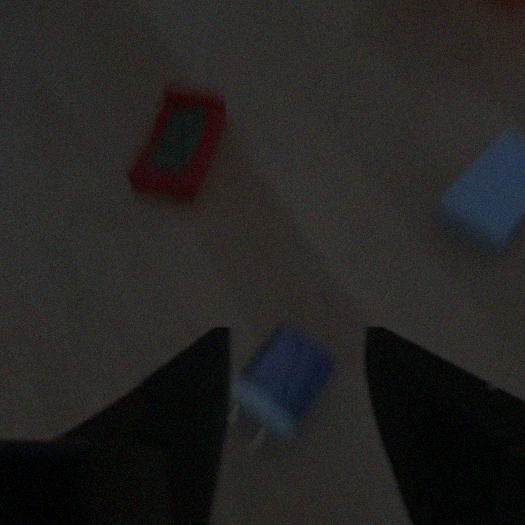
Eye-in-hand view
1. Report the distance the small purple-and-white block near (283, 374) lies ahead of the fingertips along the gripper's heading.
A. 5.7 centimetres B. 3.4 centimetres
A.
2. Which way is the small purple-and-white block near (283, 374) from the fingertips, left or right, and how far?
0.1 centimetres to the left
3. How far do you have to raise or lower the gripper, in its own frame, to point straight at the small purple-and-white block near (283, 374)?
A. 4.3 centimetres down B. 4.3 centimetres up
A.
